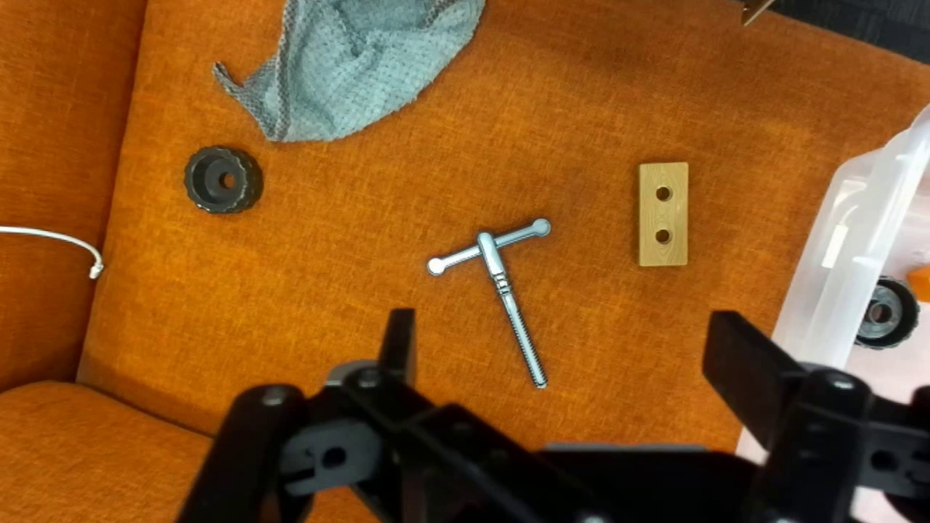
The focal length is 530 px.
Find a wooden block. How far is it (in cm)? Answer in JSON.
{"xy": [663, 215], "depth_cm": 45.4}
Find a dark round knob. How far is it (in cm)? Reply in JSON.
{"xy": [211, 177], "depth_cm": 49.9}
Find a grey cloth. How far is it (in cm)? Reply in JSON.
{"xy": [362, 73], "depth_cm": 45.6}
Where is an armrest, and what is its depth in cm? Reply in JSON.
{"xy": [57, 109], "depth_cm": 47.3}
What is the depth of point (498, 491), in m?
0.08
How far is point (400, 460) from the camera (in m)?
0.10
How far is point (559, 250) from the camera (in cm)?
47.9
